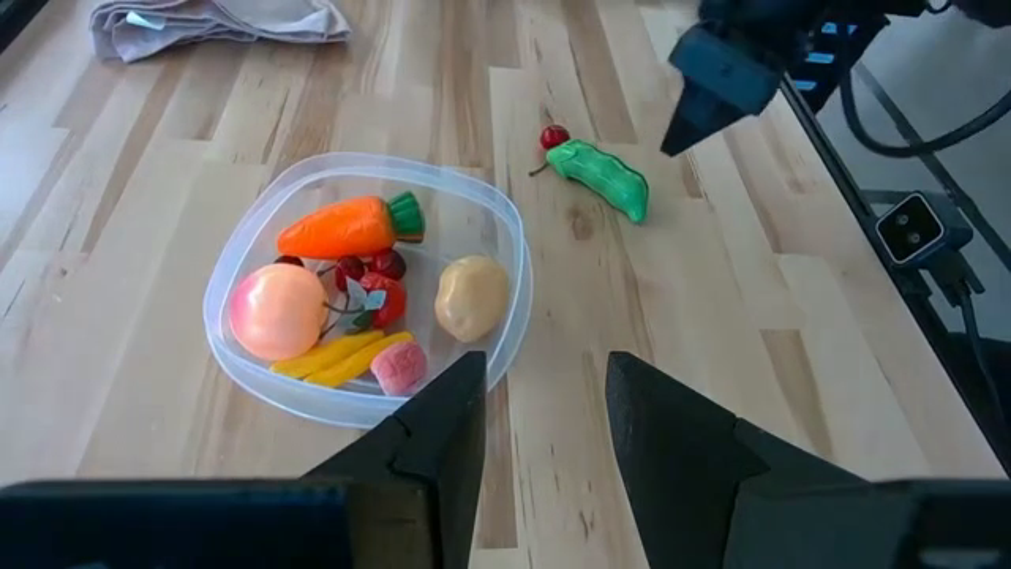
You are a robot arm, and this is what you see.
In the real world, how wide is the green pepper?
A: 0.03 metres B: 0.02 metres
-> A: 0.03 metres
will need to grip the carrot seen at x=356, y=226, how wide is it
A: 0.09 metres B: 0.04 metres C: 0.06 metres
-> B: 0.04 metres
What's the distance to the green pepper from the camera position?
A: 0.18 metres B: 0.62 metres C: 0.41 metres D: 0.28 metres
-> C: 0.41 metres
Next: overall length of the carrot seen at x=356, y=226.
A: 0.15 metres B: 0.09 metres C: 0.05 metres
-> B: 0.09 metres
